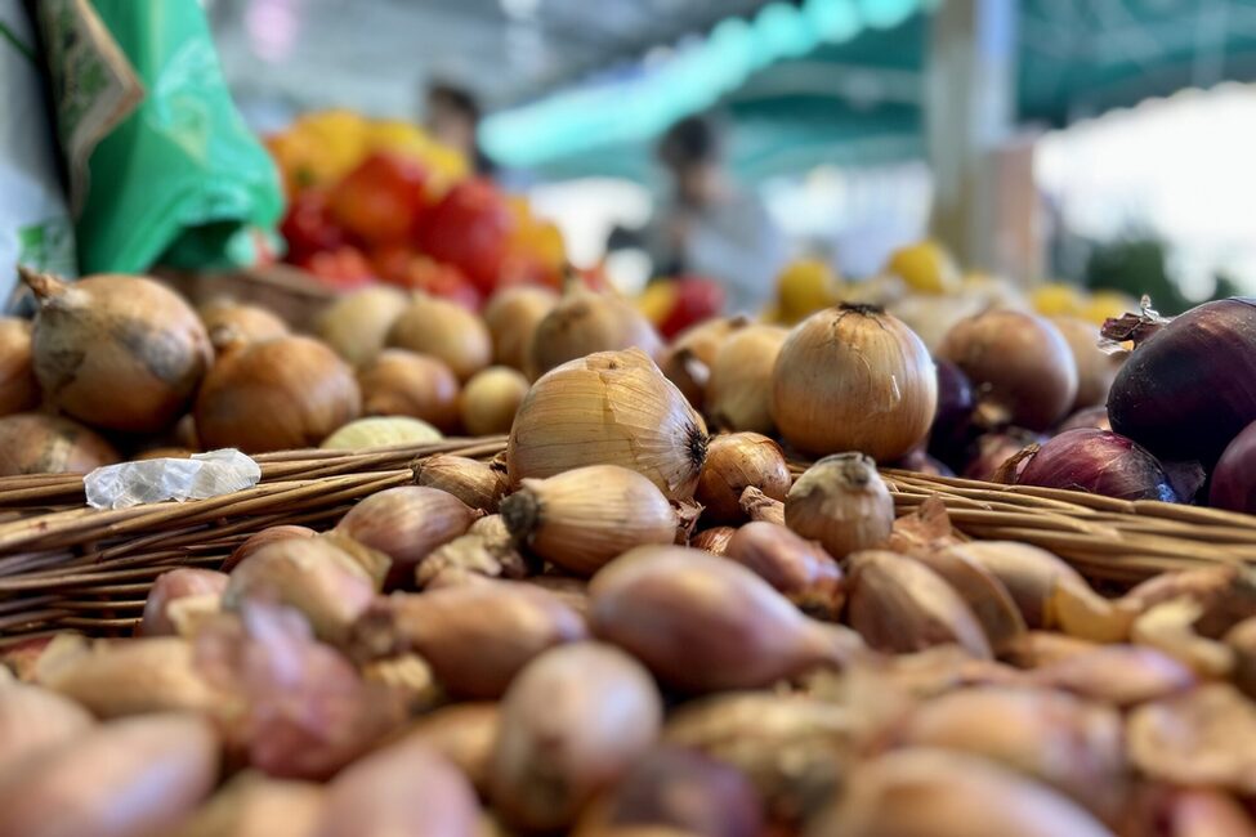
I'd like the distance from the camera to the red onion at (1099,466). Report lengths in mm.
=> Estimated at 594 millimetres.
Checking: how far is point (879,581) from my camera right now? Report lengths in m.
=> Point (879,581) sits about 0.487 metres away.
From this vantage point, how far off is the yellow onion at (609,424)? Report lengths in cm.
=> Looks like 57.6 centimetres.
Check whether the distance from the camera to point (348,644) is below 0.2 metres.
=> no
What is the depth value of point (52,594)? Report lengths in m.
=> Somewhere near 0.562 metres.
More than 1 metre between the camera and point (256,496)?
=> no
